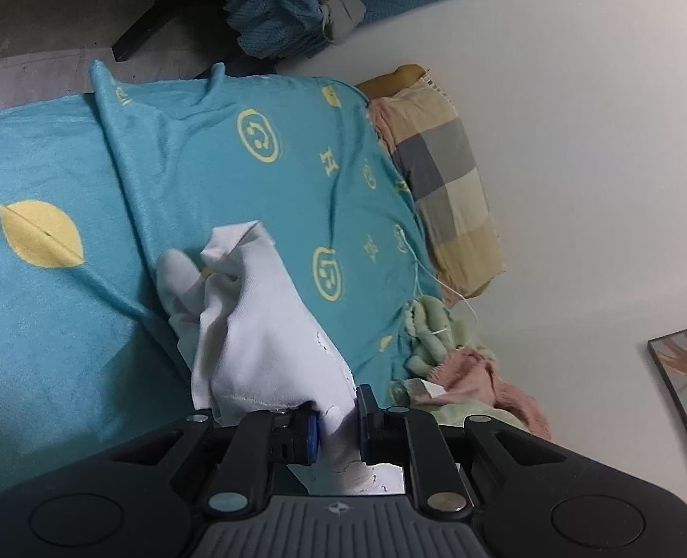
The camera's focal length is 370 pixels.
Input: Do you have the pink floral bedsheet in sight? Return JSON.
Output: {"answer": false}
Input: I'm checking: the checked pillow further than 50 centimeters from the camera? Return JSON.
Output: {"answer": true}
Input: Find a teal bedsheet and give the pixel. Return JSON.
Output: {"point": [36, 335]}
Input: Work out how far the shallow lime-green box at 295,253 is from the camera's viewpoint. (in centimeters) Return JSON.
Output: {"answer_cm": null}
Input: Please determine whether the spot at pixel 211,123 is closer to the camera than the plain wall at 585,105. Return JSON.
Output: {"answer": true}
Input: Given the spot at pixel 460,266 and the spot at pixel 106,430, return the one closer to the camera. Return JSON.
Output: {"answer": "spot at pixel 106,430"}
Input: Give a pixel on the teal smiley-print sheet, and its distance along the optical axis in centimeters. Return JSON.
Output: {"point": [261, 166], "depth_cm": 42}
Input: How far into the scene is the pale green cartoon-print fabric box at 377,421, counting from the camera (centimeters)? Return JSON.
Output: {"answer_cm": null}
